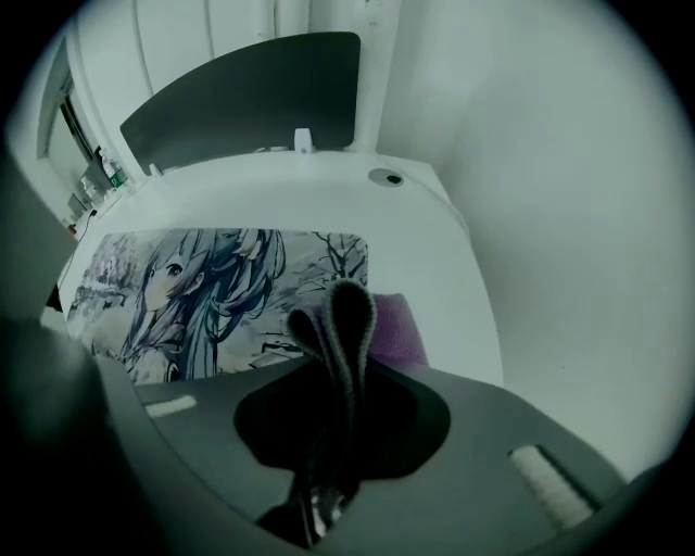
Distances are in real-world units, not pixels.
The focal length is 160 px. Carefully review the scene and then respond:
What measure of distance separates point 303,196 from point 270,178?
3.89 inches

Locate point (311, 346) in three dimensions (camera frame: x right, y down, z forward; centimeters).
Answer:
(-2.2, 4.4, 9.0)

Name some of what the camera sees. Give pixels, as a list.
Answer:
- cloth (350, 315)

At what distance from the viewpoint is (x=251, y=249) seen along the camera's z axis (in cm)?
18.2

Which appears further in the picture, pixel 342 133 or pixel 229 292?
pixel 342 133

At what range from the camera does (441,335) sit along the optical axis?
0.141 m

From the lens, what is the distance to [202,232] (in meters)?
0.195

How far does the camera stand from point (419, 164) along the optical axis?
13.07 inches

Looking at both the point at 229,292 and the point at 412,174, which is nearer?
the point at 229,292

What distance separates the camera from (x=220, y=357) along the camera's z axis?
119mm

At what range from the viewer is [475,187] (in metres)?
0.298

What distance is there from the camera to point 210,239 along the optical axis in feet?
0.620

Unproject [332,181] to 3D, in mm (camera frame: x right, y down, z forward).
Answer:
(-26, -158, 264)

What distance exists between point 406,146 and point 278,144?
33.1 centimetres

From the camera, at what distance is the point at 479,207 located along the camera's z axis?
29.8 centimetres

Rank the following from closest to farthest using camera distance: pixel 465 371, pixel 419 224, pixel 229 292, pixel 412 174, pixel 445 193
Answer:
pixel 465 371
pixel 229 292
pixel 419 224
pixel 445 193
pixel 412 174

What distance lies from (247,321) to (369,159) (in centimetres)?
38.3

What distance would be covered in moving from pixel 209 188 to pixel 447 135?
0.590 m
